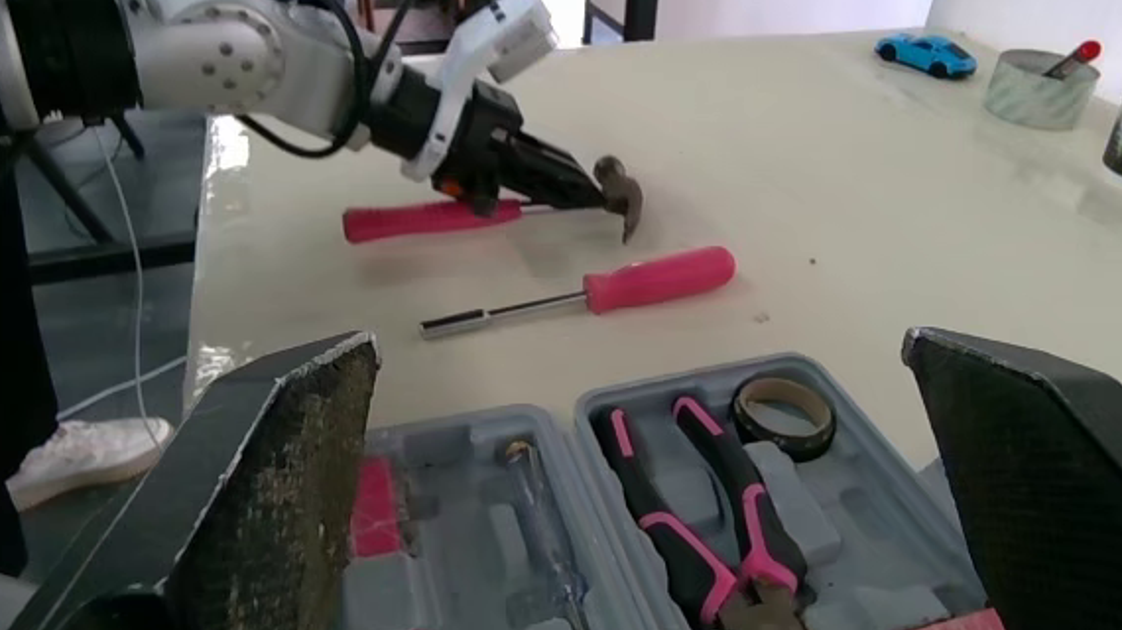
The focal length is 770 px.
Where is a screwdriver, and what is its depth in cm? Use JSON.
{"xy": [693, 270], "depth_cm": 40.7}
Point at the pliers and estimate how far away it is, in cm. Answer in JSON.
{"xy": [750, 603], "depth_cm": 25.5}
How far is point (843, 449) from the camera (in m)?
0.31
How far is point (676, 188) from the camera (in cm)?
51.8
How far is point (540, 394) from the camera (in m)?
0.35
